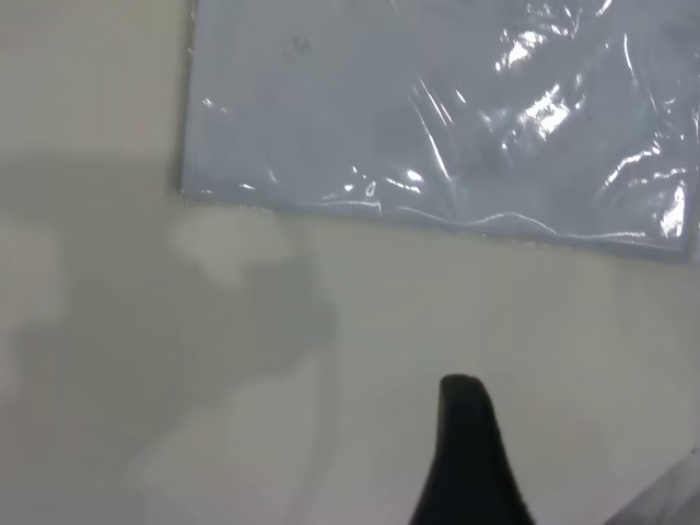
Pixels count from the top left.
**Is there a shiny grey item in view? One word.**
Yes

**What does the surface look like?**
A plain, pale, smooth surface

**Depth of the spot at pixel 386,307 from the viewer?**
37.7 cm

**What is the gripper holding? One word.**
Nothing

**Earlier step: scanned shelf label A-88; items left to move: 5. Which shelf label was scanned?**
The scanned shelf label was A-88.

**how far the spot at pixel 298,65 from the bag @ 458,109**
9.4 cm

